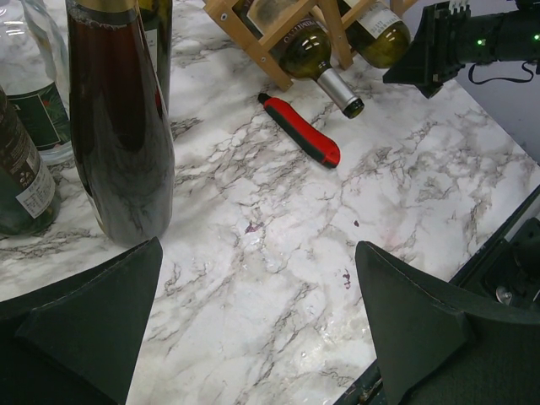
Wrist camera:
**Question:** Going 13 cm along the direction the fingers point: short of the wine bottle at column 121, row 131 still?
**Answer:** No.

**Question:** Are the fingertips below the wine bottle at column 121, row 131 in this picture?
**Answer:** Yes.

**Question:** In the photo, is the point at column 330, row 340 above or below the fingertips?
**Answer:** The point at column 330, row 340 appears below the fingertips in the photo.

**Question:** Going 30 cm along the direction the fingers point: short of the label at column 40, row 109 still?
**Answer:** No.

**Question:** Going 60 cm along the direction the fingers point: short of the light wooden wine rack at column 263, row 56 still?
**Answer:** No.

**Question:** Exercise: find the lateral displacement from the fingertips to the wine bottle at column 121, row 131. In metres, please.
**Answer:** It comes to 0.088 m left.

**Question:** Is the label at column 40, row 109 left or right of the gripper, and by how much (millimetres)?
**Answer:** About 205 mm left, I think.

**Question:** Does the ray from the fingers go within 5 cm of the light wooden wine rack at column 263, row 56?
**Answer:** No.

